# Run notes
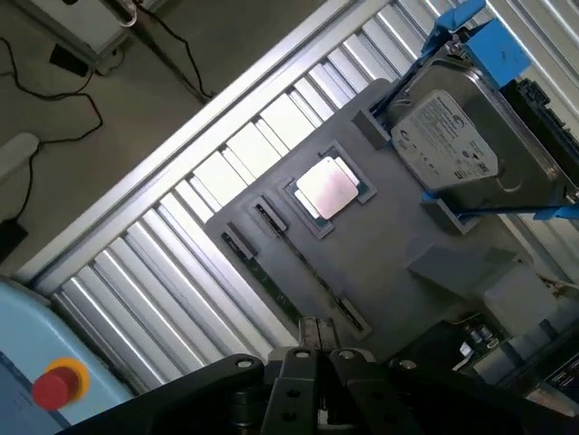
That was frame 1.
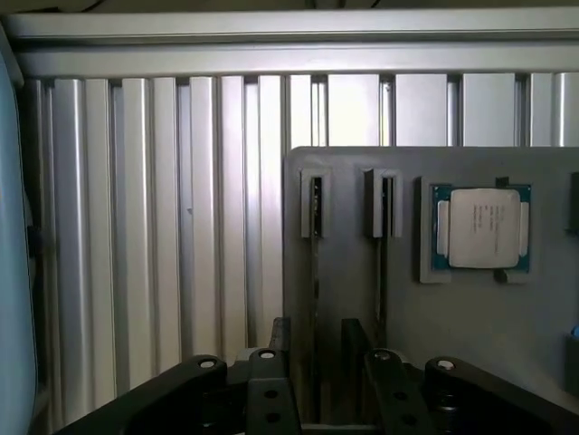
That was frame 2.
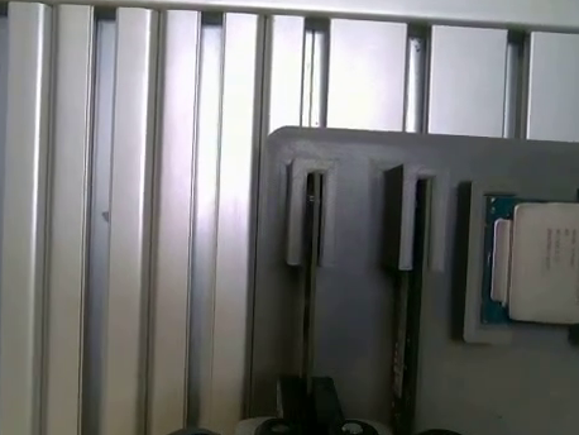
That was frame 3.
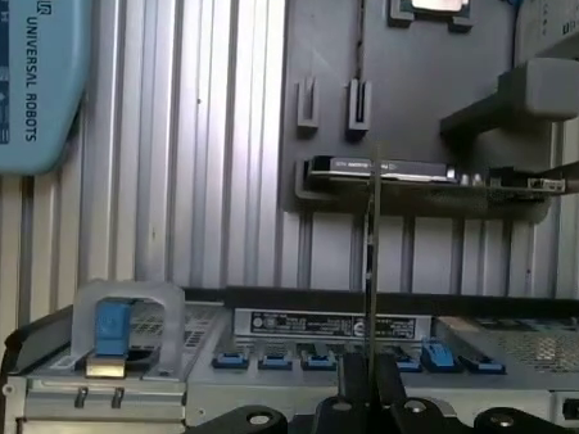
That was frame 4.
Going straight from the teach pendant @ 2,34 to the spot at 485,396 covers 35.4 centimeters.
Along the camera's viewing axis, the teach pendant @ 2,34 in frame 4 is 33.5 centimeters out.
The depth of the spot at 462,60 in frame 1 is 16.6 centimeters.
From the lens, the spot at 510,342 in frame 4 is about 29.6 centimeters away.
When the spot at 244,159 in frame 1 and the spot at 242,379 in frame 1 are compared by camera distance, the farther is the spot at 244,159 in frame 1.
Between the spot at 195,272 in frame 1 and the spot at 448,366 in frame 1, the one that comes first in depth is the spot at 448,366 in frame 1.
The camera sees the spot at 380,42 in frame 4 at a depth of 37.1 centimeters.
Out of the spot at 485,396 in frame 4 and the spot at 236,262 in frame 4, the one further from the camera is the spot at 236,262 in frame 4.
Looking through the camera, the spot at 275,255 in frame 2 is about 21.3 centimeters away.
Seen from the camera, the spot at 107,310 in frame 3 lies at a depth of 18.6 centimeters.
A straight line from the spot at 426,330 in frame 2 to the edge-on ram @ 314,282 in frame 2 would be 7.0 centimeters long.
